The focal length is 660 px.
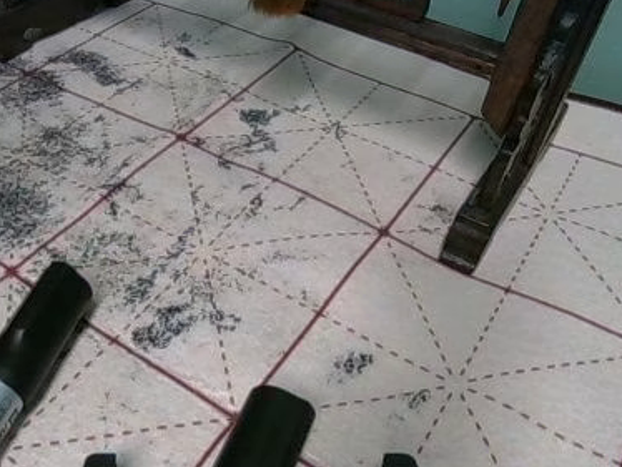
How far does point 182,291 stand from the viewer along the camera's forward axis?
226mm

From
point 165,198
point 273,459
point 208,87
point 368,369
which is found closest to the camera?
point 273,459

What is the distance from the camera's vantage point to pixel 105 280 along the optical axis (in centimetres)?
22.5

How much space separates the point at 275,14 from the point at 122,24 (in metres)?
0.137

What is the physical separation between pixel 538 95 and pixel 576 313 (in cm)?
7.5

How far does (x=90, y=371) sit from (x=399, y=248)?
4.80 inches

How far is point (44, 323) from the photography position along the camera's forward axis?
0.187 m

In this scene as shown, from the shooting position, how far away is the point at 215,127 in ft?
0.976

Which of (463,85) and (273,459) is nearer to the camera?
(273,459)

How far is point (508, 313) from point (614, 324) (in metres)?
0.035

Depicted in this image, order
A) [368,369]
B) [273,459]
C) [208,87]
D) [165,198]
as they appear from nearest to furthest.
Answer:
[273,459]
[368,369]
[165,198]
[208,87]

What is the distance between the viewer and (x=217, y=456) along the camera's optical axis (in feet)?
0.601

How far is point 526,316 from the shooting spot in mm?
234

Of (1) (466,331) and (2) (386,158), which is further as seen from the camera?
(2) (386,158)

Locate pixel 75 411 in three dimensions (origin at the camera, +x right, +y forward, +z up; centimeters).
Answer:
(-7.1, 18.7, -5.4)

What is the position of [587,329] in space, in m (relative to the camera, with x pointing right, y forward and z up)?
(0.092, 0.232, -0.033)

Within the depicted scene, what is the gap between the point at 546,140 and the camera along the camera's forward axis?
265mm

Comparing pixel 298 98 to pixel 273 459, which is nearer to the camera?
pixel 273 459

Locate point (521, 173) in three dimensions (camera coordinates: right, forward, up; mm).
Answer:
(76, 254, 22)

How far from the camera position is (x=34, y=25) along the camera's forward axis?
0.330 metres

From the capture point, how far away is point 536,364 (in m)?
0.219

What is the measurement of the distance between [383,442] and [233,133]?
0.157 meters

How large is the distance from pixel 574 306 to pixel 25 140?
22.9 centimetres
